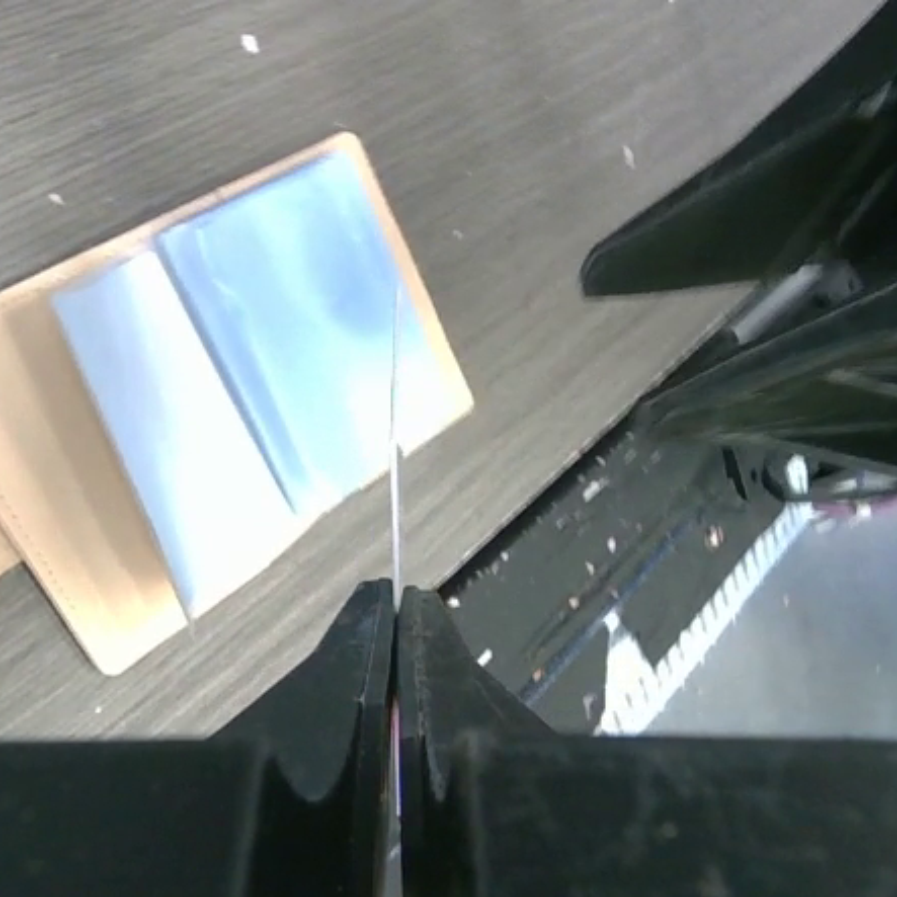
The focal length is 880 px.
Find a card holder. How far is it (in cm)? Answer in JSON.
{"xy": [17, 373], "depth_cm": 22.7}
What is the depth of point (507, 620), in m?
0.351
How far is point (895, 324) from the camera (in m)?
0.156
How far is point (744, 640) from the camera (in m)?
0.463
